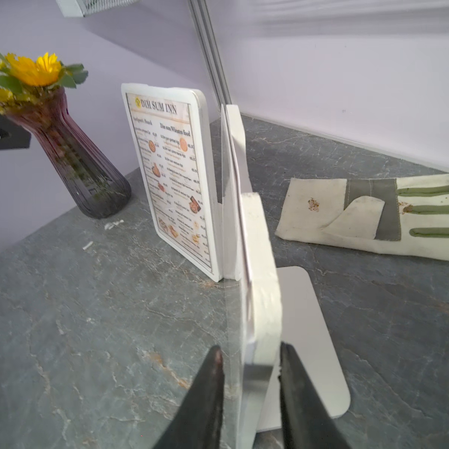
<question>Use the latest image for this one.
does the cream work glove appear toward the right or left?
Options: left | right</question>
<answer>right</answer>
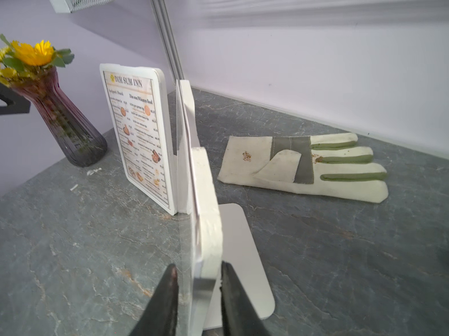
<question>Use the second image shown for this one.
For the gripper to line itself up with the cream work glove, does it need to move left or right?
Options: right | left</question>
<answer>right</answer>
